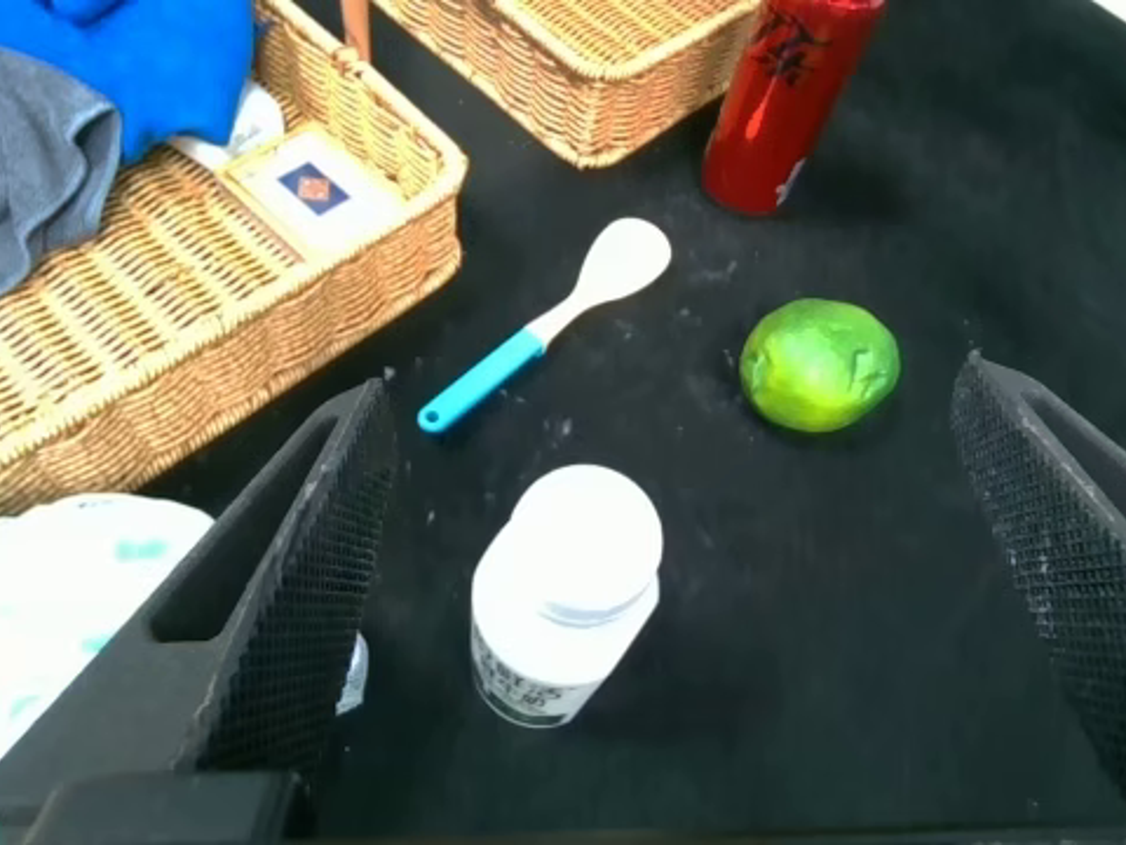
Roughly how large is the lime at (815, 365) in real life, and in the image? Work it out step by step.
Physical span ~ 7.0 cm
Endpoints: (765, 416), (868, 313)
Apparent span = sqrt((868 - 765)**2 + (416 - 313)**2) = 146 px
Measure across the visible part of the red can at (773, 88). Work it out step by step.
Physical span ~ 5.5 cm
Endpoints: (737, 72), (829, 114)
Apparent span = sqrt((829 - 737)**2 + (114 - 72)**2) = 101 px
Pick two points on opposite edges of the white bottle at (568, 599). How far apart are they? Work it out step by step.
Physical span ~ 4.9 cm
Endpoints: (489, 546), (629, 640)
Apparent span = sqrt((629 - 489)**2 + (640 - 546)**2) = 169 px
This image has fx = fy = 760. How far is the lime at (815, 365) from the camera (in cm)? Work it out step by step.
Distance = focal length * physical span / apparent span = 760 * 7.0 / 146 = 36.4 cm
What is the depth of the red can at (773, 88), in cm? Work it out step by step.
Distance = focal length * physical span / apparent span = 760 * 5.5 / 101 = 41.4 cm
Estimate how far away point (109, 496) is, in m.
0.248
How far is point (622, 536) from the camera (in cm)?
19.4
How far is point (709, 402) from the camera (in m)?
0.397
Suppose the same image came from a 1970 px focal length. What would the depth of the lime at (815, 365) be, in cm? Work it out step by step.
Distance = focal length * physical span / apparent span = 1970 * 7.0 / 146 = 94.5 cm
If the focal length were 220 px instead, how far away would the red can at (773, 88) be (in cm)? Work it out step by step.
Distance = focal length * physical span / apparent span = 220 * 5.5 / 101 = 12.0 cm
